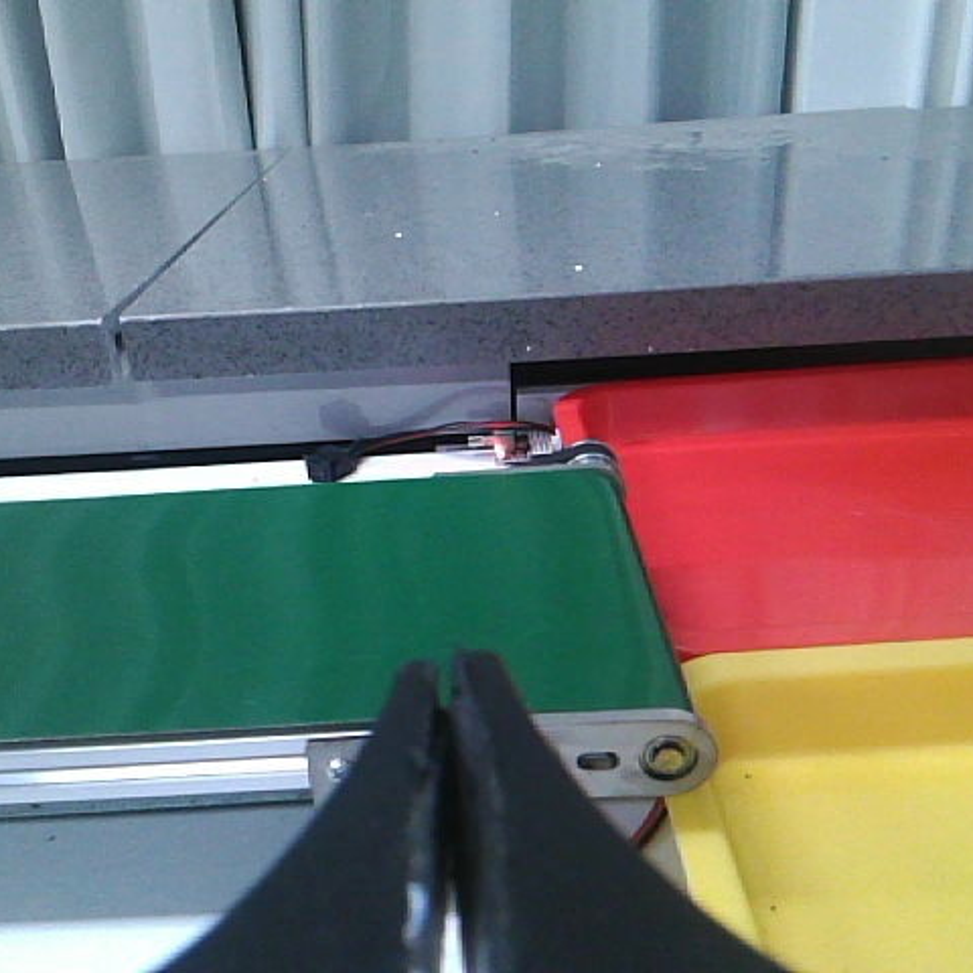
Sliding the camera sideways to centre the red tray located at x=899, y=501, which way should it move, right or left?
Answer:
right
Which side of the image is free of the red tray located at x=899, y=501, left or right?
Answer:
left
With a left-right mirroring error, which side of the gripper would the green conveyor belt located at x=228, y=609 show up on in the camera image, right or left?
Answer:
right
